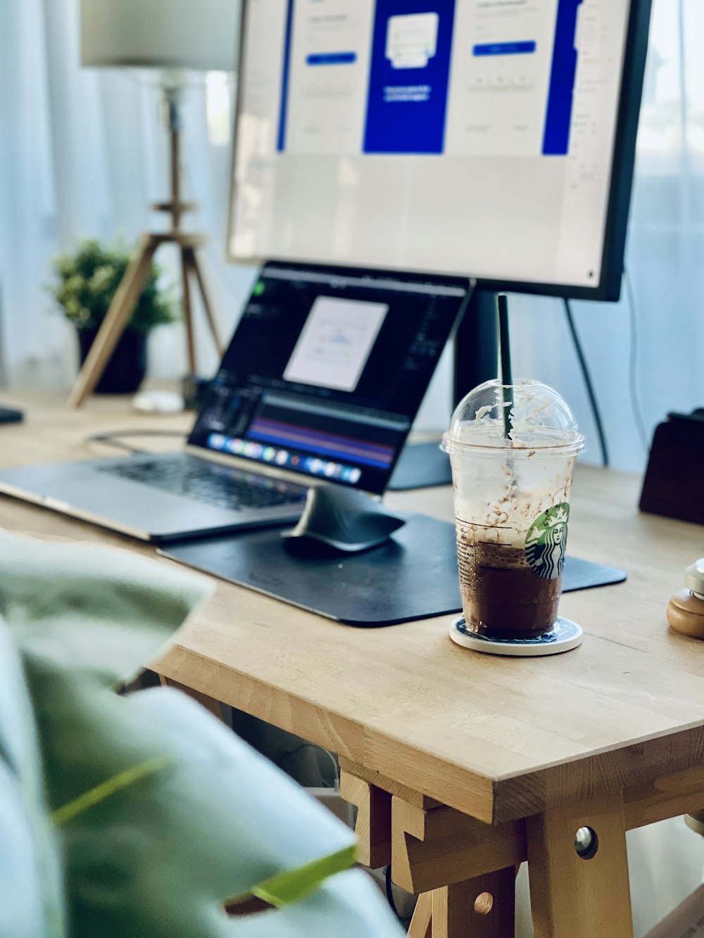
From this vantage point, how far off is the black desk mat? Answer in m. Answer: Estimated at 1.32 meters.
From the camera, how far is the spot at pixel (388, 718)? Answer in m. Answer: Depth: 1.09 meters.
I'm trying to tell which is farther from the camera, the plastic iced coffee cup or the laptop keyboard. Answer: The laptop keyboard, I'd say.
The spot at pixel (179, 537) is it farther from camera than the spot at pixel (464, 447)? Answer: Yep.
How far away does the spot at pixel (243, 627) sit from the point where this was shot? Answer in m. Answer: Somewhere near 1.23 meters.
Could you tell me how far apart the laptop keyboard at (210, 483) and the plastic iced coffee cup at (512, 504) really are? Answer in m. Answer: I'd say 0.48 meters.
